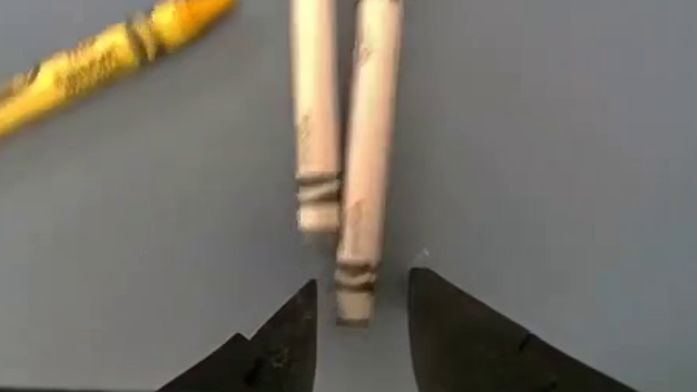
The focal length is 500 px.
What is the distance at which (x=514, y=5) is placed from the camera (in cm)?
11.2

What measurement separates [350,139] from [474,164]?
0.03m

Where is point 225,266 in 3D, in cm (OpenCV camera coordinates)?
(-2.8, 1.6, 11.0)

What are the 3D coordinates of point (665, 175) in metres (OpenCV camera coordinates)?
(0.069, -0.004, 0.115)

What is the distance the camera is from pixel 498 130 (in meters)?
0.11

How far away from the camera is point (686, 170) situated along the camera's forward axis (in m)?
0.12

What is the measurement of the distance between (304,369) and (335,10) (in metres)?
0.07

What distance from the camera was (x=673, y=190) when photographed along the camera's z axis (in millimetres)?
116

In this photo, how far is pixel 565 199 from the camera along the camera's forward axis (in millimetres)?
114

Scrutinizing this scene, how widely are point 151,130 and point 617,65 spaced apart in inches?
4.04

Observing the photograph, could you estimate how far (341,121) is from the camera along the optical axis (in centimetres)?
11.0

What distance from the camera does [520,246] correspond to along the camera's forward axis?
11.4 centimetres

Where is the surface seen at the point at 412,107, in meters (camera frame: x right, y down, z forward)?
(0.014, -0.019, 0.111)

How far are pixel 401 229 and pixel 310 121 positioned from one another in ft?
0.10

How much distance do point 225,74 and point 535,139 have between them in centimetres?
6.9

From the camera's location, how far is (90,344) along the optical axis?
0.356 feet

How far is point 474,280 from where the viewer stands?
4.47 inches
